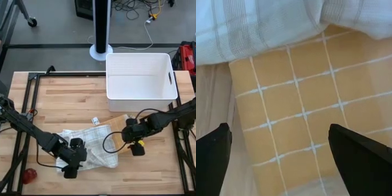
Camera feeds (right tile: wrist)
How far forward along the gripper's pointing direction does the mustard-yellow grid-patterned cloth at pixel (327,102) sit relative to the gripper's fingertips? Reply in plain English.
The fingertips would draw even with the mustard-yellow grid-patterned cloth at pixel (327,102) after a forward move of 6.5cm.

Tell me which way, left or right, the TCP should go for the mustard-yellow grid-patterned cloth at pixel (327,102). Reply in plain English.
To center on the mustard-yellow grid-patterned cloth at pixel (327,102), the arm must translate right.

